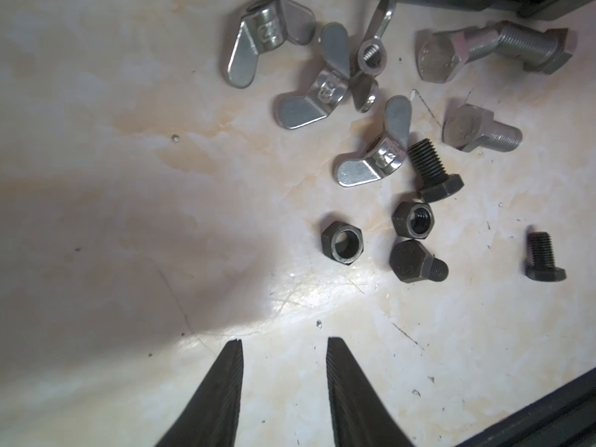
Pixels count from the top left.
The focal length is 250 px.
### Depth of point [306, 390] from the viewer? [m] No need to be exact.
~0.15 metres.

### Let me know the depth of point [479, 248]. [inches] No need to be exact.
~7 inches.

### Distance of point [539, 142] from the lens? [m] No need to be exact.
~0.20 metres.

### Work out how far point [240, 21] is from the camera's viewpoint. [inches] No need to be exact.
~4 inches.

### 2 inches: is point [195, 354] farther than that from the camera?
Yes.

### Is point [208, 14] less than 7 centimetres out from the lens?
No.

